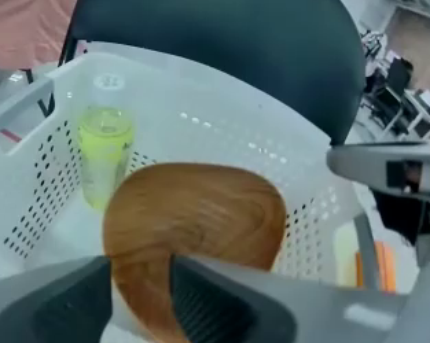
> Now find how far the point at <304, 244> is from the yellow-green bottle seen at <106, 152>.
258 millimeters.
> What is the distance between the camera and the point at <25, 80>?
811 millimeters.
> In this photo, does the yellow-green bottle seen at <106, 152> lie less than 300 millimeters from the point the shot was taken from? (yes/no)
Yes.
> In this picture, how far from the camera is the point at <202, 28>?
240 millimeters.
> depth from camera for the point at <65, 21>
535 millimeters.
> Say the depth of the point at <304, 244>.
264 millimeters.
> What's the distance from my viewpoint to the point at <70, 178>?
243 millimeters.
> the camera and the point at <298, 158> less than 200 millimeters apart? (yes/no)
No.
